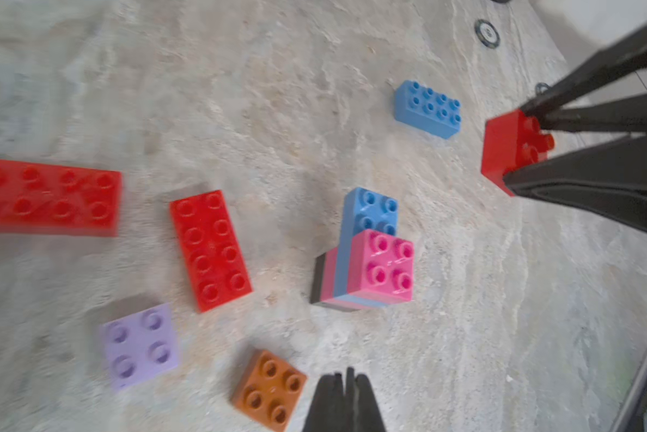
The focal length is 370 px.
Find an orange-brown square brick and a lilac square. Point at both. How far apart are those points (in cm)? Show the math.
Orange-brown square brick: at (270, 390), depth ≈ 20.1 cm
Lilac square: at (140, 345), depth ≈ 18.1 cm
Gap in the image plane ≈ 6.8 cm
Depth gap = 20.1 - 18.1 = 2.0 cm
Straight-line distance = √(gap in the image plane² + depth gap²) = √(6.8² + 2.0²) = 7.1 cm
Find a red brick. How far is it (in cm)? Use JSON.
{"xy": [510, 145], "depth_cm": 19.3}
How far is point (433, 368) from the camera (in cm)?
27.1
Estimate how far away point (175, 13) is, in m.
0.27
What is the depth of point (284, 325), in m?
0.23
